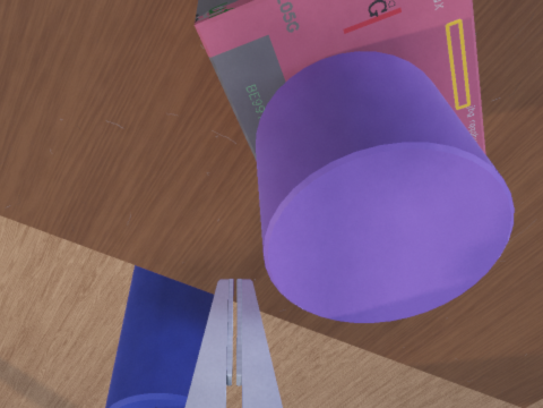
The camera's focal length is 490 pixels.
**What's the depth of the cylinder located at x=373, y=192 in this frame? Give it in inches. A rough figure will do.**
The cylinder located at x=373, y=192 sits about 4 in away.

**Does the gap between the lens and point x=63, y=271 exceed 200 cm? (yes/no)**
no

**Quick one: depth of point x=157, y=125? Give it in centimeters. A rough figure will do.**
Estimated at 22 cm.

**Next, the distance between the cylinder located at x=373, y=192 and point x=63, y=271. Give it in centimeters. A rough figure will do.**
That's roughly 134 cm.

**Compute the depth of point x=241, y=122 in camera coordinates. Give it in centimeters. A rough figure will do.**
13 cm, roughly.

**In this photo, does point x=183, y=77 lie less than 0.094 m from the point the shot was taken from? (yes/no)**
no

